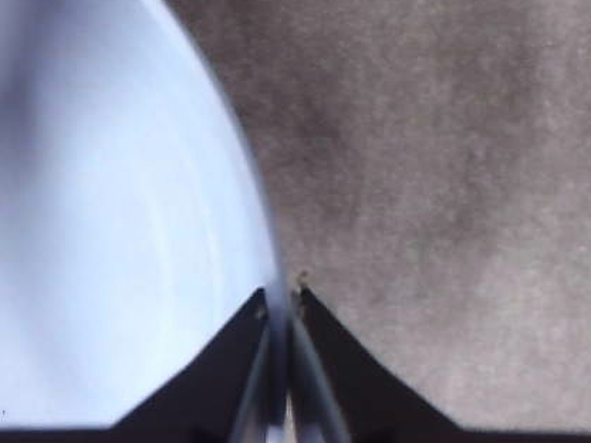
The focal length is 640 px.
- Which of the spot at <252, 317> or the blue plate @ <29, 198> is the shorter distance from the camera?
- the spot at <252, 317>
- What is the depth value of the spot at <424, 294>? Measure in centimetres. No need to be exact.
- 21 centimetres
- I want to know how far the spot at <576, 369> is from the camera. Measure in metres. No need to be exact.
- 0.19 metres
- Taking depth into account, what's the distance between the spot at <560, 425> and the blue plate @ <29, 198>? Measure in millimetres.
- 164 millimetres
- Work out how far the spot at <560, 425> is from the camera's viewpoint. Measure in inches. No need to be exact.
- 8 inches
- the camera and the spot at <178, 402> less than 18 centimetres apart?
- yep
